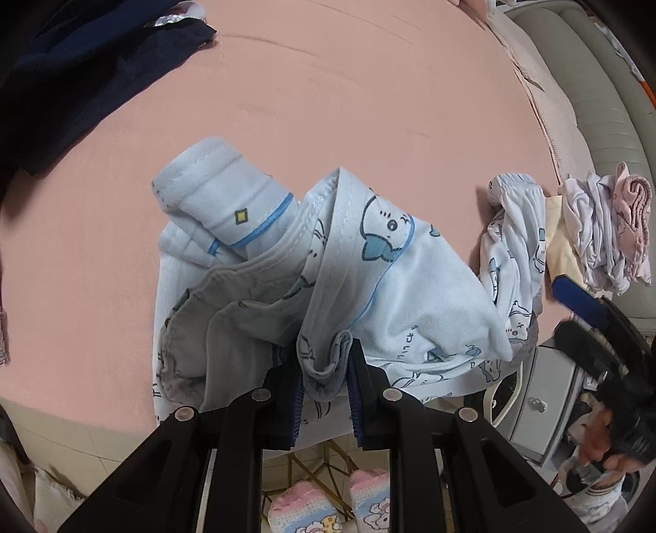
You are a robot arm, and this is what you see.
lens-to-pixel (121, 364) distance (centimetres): 9.4
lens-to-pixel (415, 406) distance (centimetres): 7.0
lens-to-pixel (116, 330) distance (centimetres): 9.3
